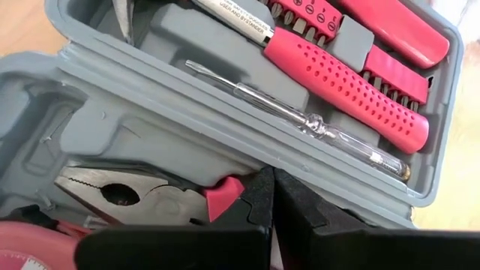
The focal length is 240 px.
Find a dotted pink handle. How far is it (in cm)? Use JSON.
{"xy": [304, 61], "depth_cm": 11.9}
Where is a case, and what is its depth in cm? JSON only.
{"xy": [106, 100], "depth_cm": 9.6}
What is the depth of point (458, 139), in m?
0.182
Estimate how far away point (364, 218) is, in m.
0.118
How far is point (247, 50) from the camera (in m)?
0.118
